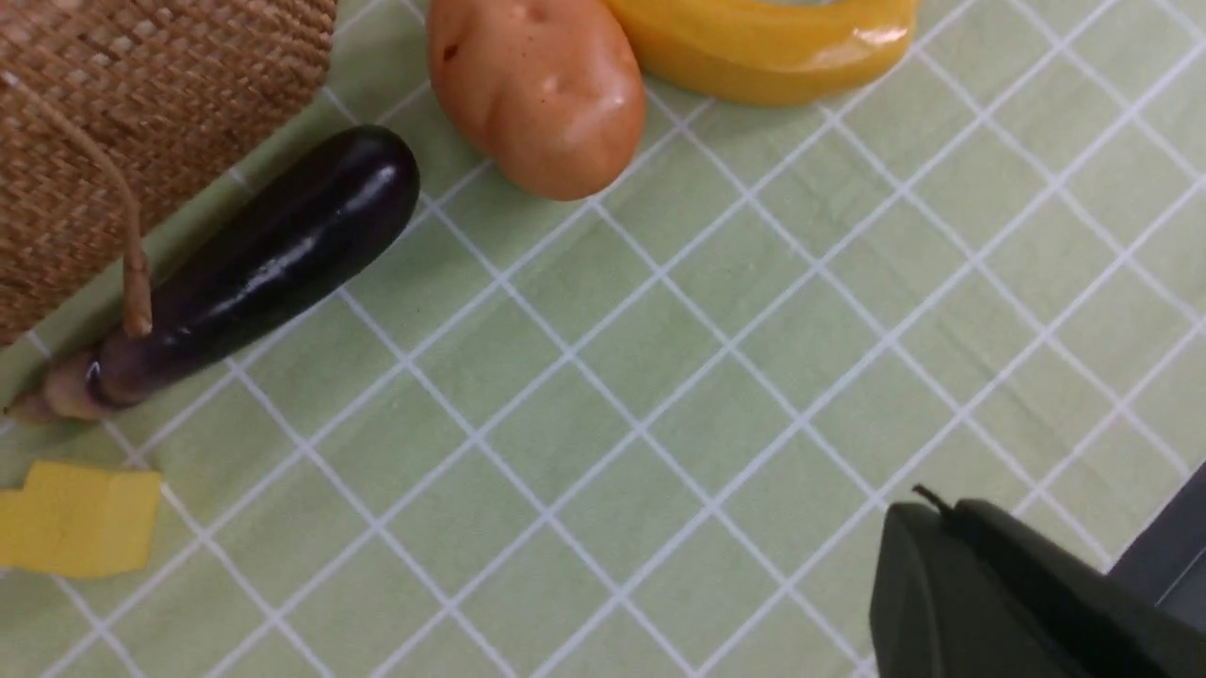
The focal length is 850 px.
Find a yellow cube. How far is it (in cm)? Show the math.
Pixel: (75, 517)
Opposite edges: (72, 577), (83, 465)
Span in the image = sqrt((83 - 72)^2 + (577 - 465)^2) = 113 px
Actual span ≈ 3.6 cm
Depth = focal length * actual span / span in the image = 850 * 3.6 / 113 = 27.1 cm
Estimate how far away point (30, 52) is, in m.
0.212
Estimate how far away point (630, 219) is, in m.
0.334
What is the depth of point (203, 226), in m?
0.323
